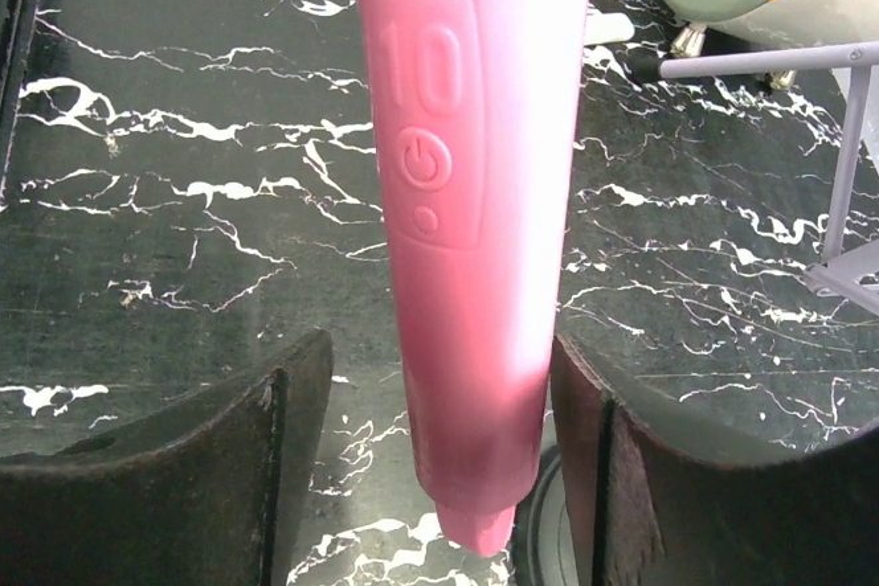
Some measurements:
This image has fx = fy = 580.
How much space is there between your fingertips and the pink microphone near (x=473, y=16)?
approximately 93 millimeters

